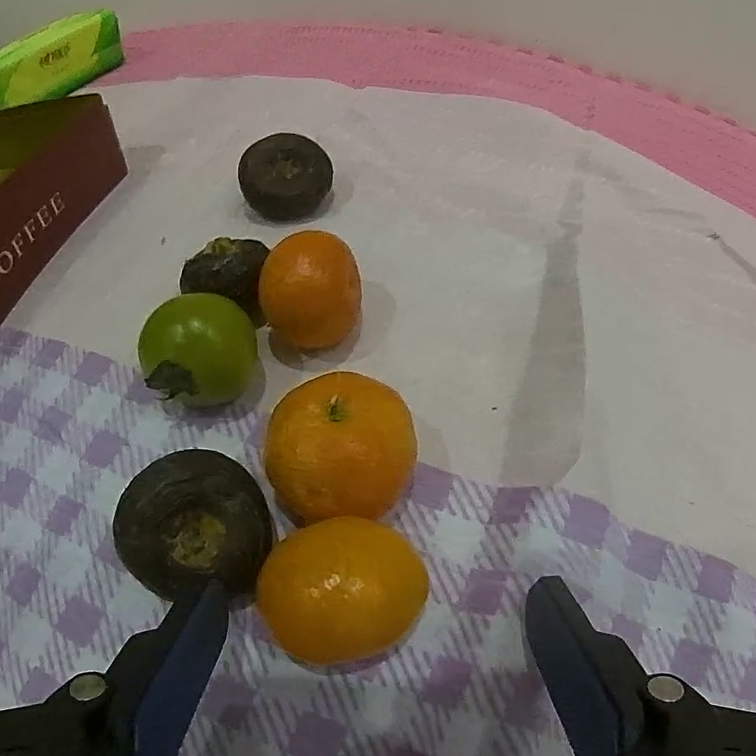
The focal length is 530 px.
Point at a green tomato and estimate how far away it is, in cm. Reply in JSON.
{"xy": [195, 349], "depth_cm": 14.0}
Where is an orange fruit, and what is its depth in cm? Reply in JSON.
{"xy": [341, 588], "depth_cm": 10.8}
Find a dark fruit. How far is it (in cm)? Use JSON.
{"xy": [190, 522], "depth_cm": 12.1}
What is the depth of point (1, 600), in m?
0.130
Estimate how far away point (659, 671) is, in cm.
12.3
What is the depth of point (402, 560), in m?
0.116
